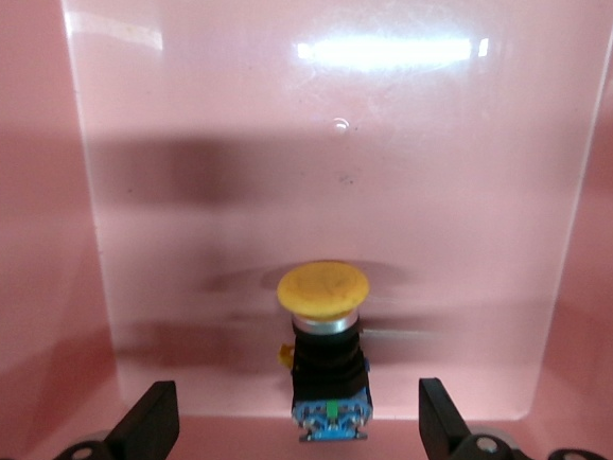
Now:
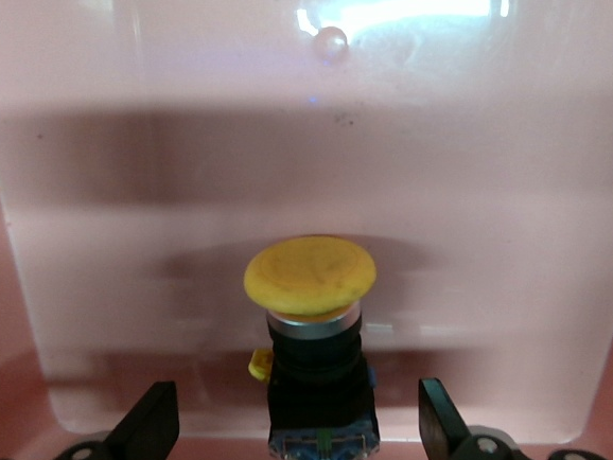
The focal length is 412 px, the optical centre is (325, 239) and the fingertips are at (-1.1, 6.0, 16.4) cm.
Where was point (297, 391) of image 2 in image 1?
[313, 373]
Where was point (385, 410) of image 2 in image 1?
[377, 393]
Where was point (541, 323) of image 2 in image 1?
[493, 324]
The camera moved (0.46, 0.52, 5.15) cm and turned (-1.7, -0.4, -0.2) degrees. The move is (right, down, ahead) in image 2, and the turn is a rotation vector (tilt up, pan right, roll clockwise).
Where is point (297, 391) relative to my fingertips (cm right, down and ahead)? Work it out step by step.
Same point in image 1: (313, 373)
Lens distortion: small
With the camera's turn undone = (313, 373) rotated by (1.7, 0.4, 0.2) degrees = (316, 360)
Shift in y = 360 - 391 = -31 px
Pixels from centre = 360 - 239 = 121 px
Depth = (focal length * move down - pixels from centre * move ahead) / shift = (412 * 0.52 - 121 * 5.15) / (-31) = (214.24 - 623.15) / (-31) = -408.91 / (-31) = 13.2 cm
Right of the camera = (x - centre x) * depth / focal length = (297 - 325) * 13.2 / 412 = -0.9 cm
Down from the camera = (y - centre y) * depth / focal length = (391 - 239) * 13.2 / 412 = 4.9 cm
Offset = (right, down, depth) - fingertips = (-0.9, 4.9, 13.2) - (-1.1, 6.0, 16.4) = (0.2, -1.1, -3.2) cm
If I closed now, would that point be between the fingertips? maybe
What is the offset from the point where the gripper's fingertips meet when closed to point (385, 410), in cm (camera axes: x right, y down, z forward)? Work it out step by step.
Same point in image 1: (377, 393)
Lens distortion: small
With the camera's turn undone = (377, 393) rotated by (1.7, 0.4, 0.2) degrees = (379, 380)
Shift in y = 380 - 410 = -30 px
Pixels from centre = 380 - 239 = 141 px
Depth = (focal length * move down - pixels from centre * move ahead) / shift = (412 * 0.52 - 141 * 5.15) / (-30) = (214.24 - 726.15) / (-30) = -511.91 / (-30) = 17.1 cm
Right of the camera = (x - centre x) * depth / focal length = (385 - 325) * 17.1 / 412 = 2.5 cm
Down from the camera = (y - centre y) * depth / focal length = (410 - 239) * 17.1 / 412 = 7.1 cm
Offset = (right, down, depth) - fingertips = (2.5, 7.1, 17.1) - (-1.1, 6.0, 16.4) = (3.6, 1.1, 0.7) cm
If I closed now, would that point be between the fingertips? maybe
